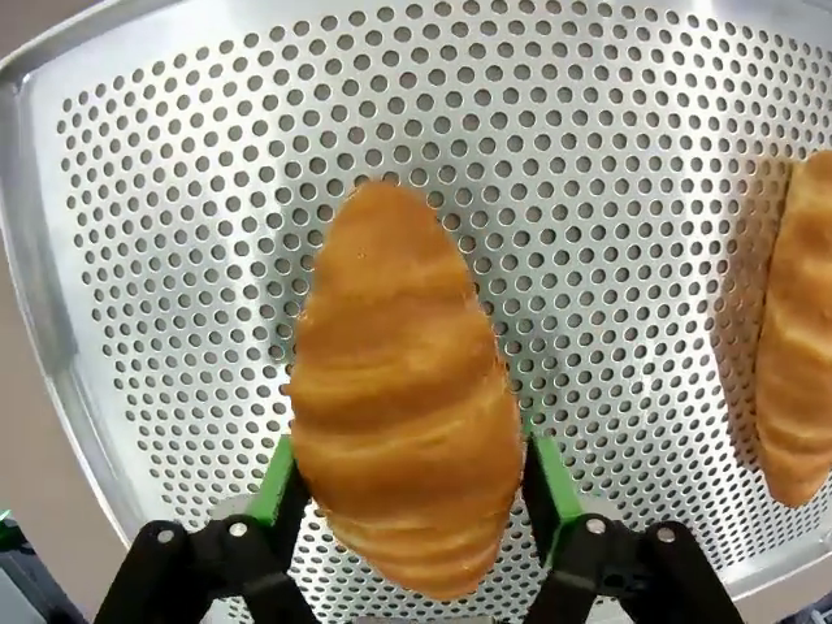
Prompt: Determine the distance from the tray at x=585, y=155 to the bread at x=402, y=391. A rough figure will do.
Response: 9cm

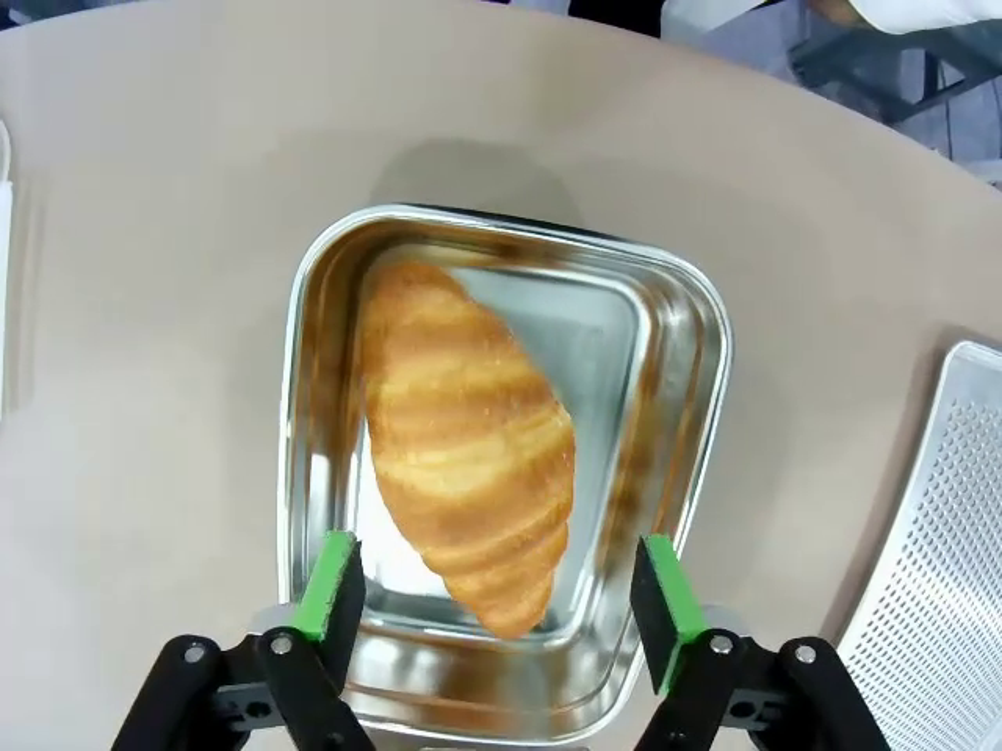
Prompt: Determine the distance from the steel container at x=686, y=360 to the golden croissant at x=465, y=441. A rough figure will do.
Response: 8cm

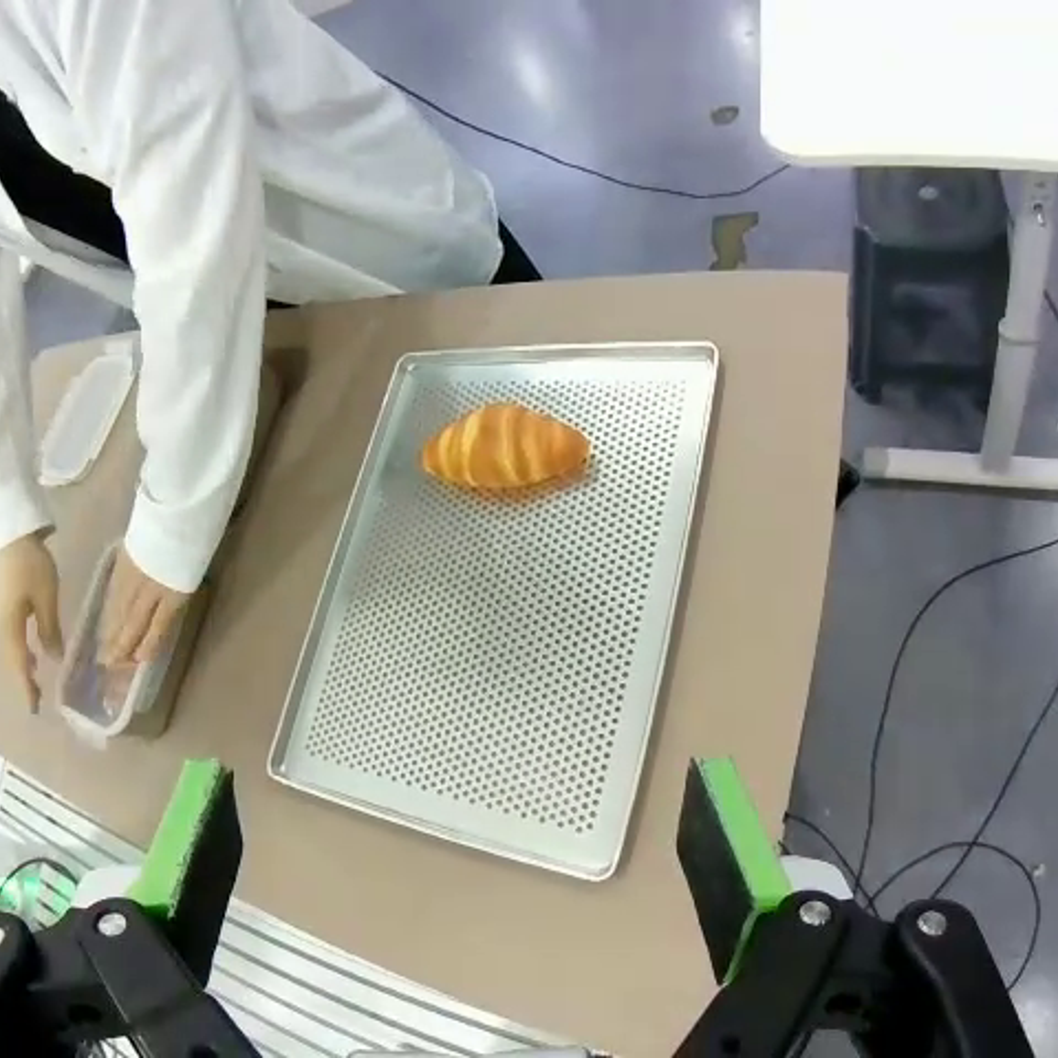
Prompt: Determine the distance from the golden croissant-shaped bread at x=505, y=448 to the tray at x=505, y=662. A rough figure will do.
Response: 16cm

